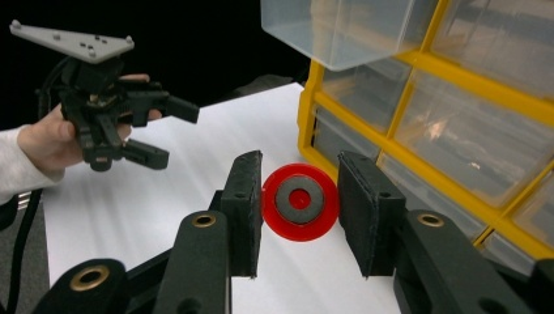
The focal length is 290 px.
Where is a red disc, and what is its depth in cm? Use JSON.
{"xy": [294, 232], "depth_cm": 9.8}
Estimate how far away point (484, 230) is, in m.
0.24
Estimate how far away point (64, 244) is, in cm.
32.3
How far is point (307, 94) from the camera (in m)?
0.39
